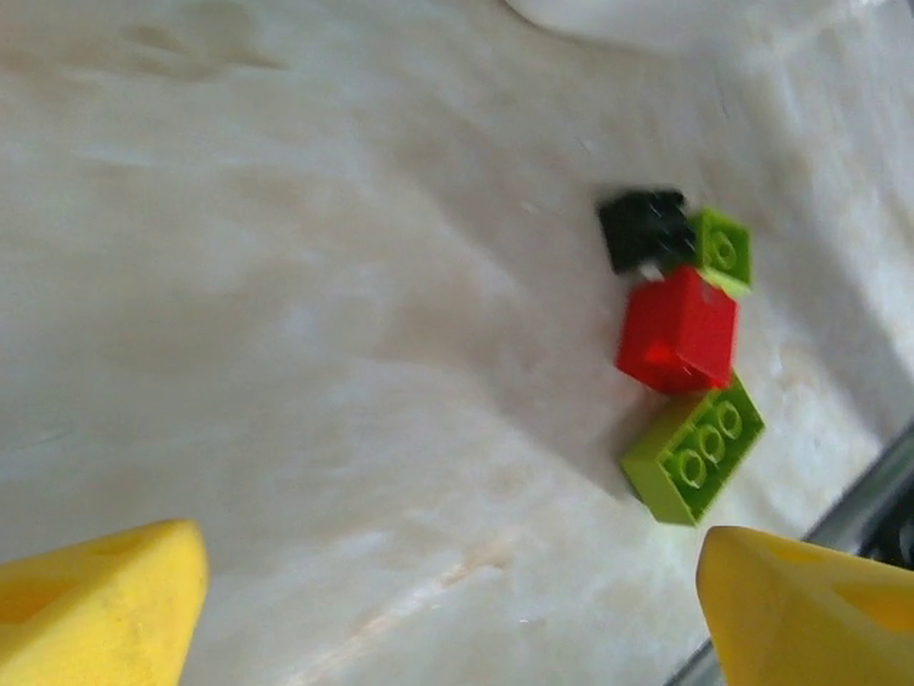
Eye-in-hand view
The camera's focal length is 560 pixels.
<question>In a 1x2 grid whose cells are indexed by decreasing x, which cell contains the small green brick @ (x=721, y=250), column 1 or column 0?</question>
<answer>column 0</answer>
<question>If fog creeps into the image from the bottom edge, which of the red brick @ (x=679, y=332) or the larger green brick @ (x=696, y=448) is swallowed first?</question>
<answer>the larger green brick</answer>
<question>Which side of the small green brick @ (x=721, y=250) do I nudge, left or right, so it ends up closer to the middle of the image?</question>
<answer>right</answer>
<question>If someone looks at a mirrored copy of this photo, which side, right or left, should they search for the black brick @ (x=643, y=229)?</question>
<answer>left</answer>
